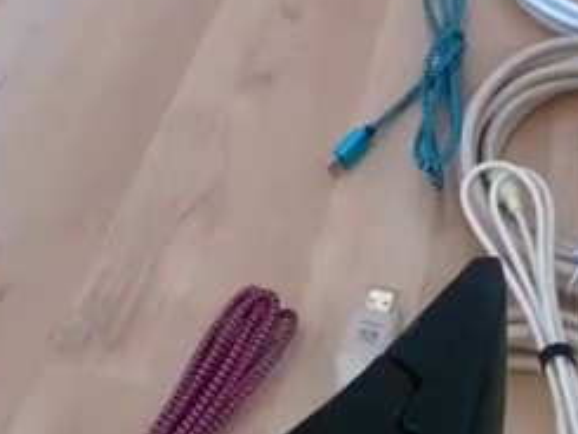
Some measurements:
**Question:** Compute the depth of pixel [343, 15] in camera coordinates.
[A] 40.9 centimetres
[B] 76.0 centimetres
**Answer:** [A]

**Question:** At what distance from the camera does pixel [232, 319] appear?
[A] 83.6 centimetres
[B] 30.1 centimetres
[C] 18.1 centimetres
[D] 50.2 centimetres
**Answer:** [B]

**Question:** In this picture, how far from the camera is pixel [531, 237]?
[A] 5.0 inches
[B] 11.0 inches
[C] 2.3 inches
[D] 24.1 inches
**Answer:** [B]

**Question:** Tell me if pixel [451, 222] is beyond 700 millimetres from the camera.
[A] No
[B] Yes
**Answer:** [A]

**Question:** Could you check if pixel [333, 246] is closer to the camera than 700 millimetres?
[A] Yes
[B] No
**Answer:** [A]

